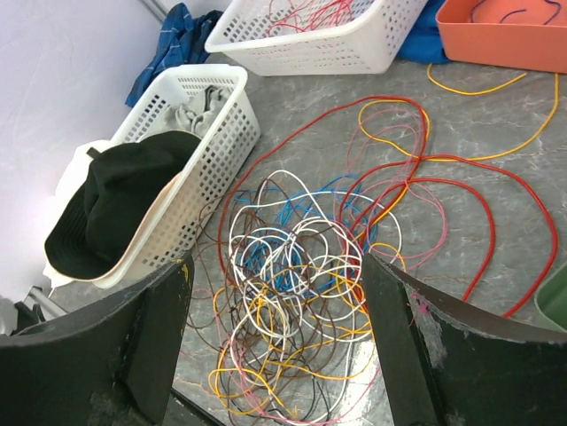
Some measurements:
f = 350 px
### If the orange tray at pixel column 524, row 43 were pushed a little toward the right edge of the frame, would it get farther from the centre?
yes

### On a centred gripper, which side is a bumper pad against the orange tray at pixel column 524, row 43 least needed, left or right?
left

